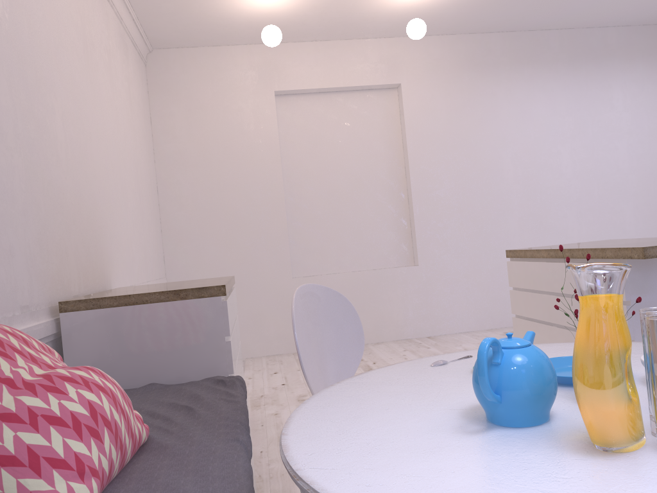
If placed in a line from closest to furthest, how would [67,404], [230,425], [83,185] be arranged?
[67,404] → [230,425] → [83,185]

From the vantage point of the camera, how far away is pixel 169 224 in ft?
17.2

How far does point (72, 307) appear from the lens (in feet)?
7.39

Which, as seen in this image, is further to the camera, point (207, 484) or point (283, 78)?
point (283, 78)

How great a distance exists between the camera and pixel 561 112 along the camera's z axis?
18.8 feet

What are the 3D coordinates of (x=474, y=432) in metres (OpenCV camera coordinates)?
(0.24, 0.30, 0.93)

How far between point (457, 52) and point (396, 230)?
184 centimetres

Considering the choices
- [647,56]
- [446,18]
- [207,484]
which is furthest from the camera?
[647,56]

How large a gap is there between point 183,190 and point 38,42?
2845 mm

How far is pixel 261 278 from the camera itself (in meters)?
5.33

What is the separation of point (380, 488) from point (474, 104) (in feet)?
17.6

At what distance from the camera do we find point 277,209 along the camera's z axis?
536 cm

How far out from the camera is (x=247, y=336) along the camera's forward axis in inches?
209

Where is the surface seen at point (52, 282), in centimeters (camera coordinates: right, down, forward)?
(-113, 15, 233)

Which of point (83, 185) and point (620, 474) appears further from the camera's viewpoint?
point (83, 185)

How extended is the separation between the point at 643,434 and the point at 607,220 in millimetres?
5551

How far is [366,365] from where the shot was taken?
4495 millimetres

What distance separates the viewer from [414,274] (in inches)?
217

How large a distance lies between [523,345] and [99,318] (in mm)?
1812

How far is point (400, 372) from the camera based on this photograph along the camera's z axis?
1399 mm

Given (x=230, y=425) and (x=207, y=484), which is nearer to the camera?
(x=207, y=484)

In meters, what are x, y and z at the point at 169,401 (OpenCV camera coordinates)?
(-0.54, 0.52, 1.92)

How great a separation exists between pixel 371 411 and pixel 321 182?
15.0 ft
